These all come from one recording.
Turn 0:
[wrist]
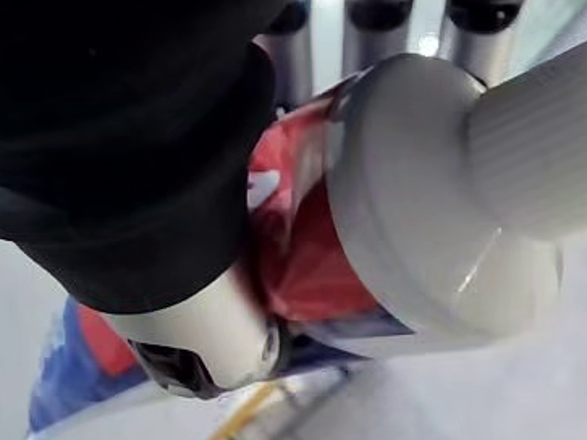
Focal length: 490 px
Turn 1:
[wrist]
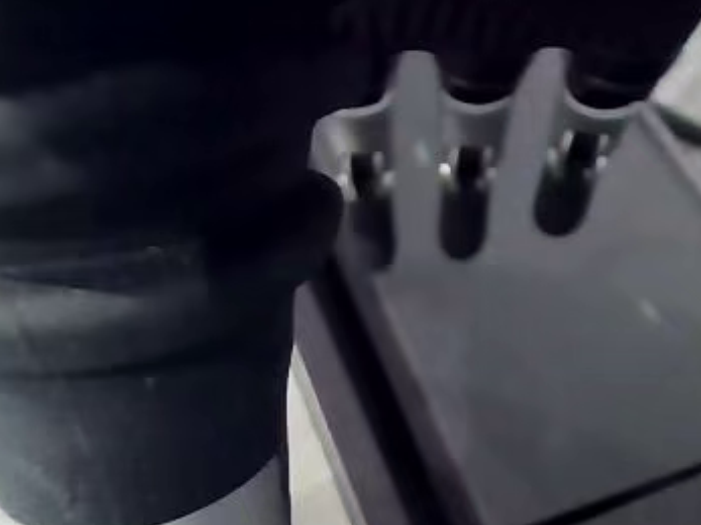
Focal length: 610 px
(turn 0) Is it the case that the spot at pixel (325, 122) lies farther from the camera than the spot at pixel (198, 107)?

yes

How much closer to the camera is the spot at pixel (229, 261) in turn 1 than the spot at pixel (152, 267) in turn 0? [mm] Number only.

23

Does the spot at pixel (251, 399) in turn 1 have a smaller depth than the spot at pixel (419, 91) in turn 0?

yes

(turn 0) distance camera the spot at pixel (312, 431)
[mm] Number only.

719

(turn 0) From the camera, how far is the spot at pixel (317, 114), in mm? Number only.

101

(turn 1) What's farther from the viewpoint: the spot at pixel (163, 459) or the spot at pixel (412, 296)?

spot at pixel (412, 296)

